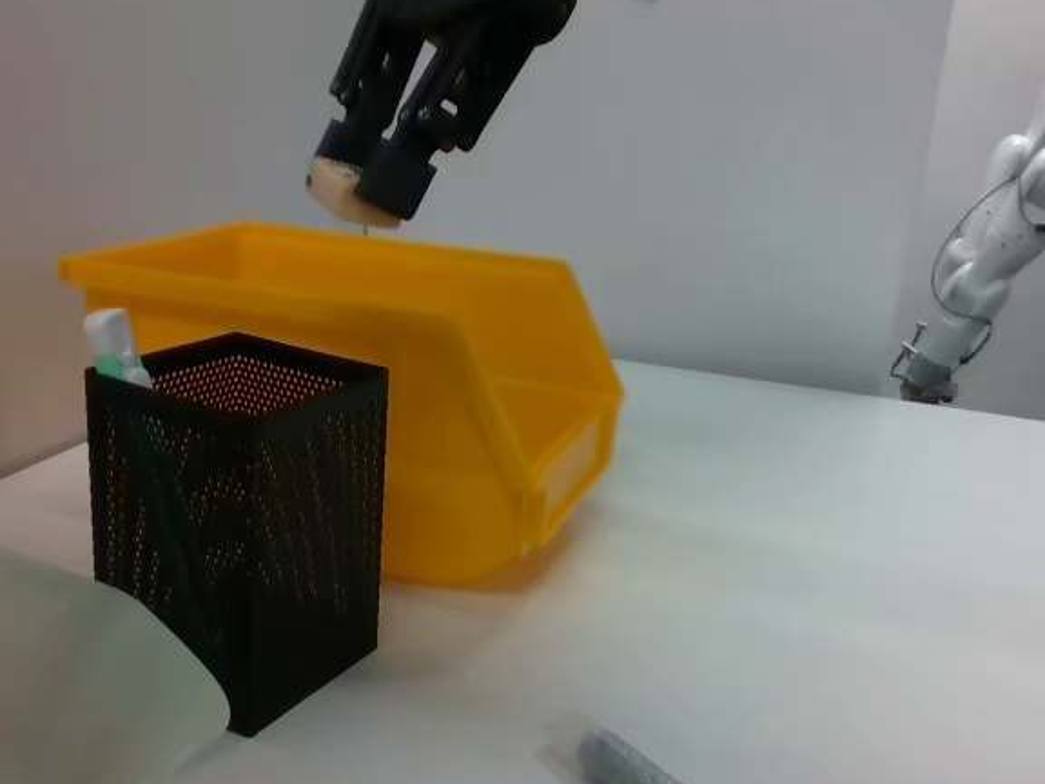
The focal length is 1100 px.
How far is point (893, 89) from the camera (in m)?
0.735
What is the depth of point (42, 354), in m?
0.566
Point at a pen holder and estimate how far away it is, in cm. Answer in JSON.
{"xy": [236, 474], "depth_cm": 32.7}
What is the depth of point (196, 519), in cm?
34.1
